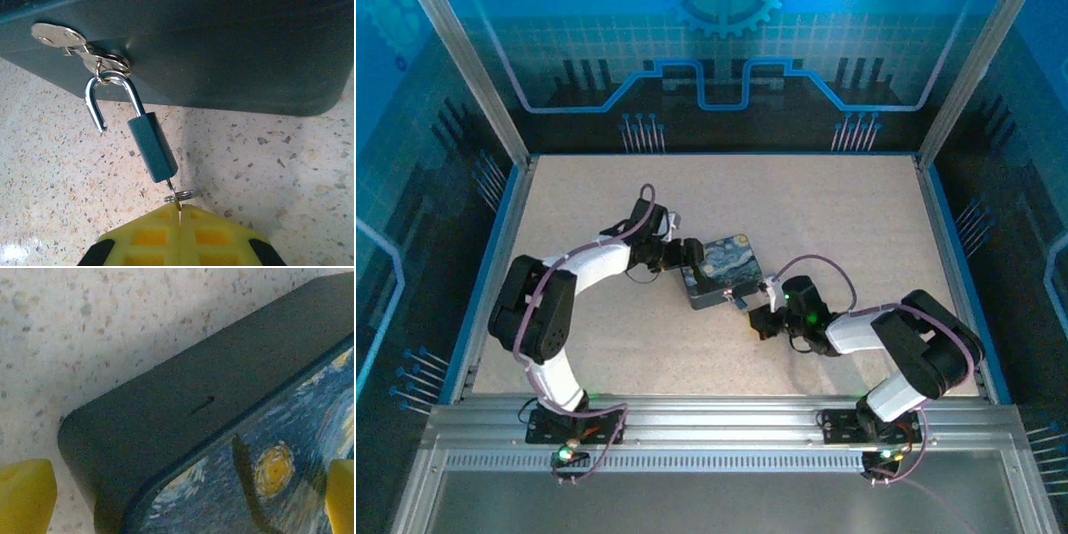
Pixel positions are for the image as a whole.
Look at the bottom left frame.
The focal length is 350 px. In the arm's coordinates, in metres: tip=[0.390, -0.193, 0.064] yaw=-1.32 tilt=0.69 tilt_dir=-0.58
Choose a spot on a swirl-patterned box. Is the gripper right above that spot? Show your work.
Swirl-patterned box: pixel (272, 406)
Going straight down, the gripper lands at: (187, 478)
Offset right in the picture ≈ 0.009 m
Offset up in the picture ≈ 0.022 m
Picture right, in the arm's axes = (cos(yaw), sin(yaw)) = (cos(-1.32), sin(-1.32)) = (0.248, -0.969)
Picture up, in the arm's axes = (-sin(yaw), cos(yaw)) = (0.969, 0.248)
Move = offset right · picture right + offset up · picture up = 0.009 · (0.248, -0.969) + 0.022 · (0.969, 0.248) = (0.024, -0.003) m
New position = tip + move = (0.390, -0.193) + (0.024, -0.003) = (0.414, -0.196) m
Distance to move = √(0.024² + (-0.003)²) = 0.024 m
Lined up (within 0.02 m)? 0.024 ≥ 0.02, so no
